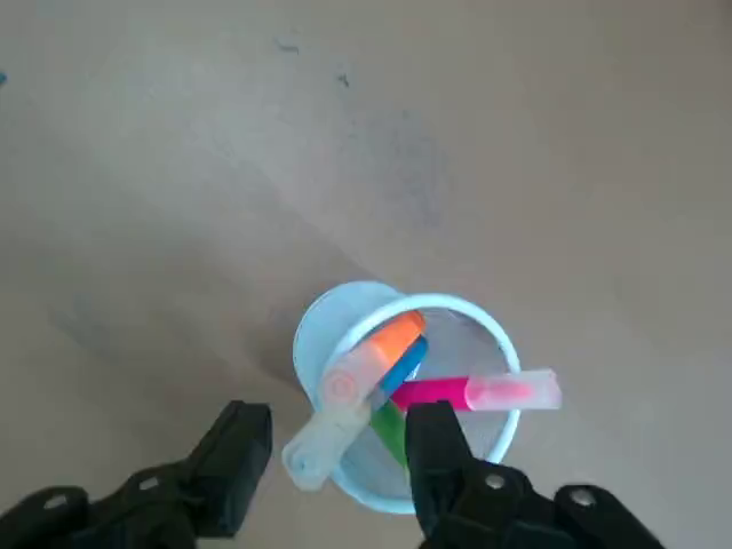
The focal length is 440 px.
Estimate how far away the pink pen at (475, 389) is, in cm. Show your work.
Physical size ≈ 1.4 cm
Endpoints: (475, 377), (476, 410)
Size in the image = sqrt((476 - 475)^2 + (410 - 377)^2) = 33 px
Depth = focal length * physical size / size in the image = 440 * 1.4 / 33 = 18.7 cm
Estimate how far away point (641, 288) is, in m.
0.329
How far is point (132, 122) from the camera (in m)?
0.217
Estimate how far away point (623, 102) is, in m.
0.307
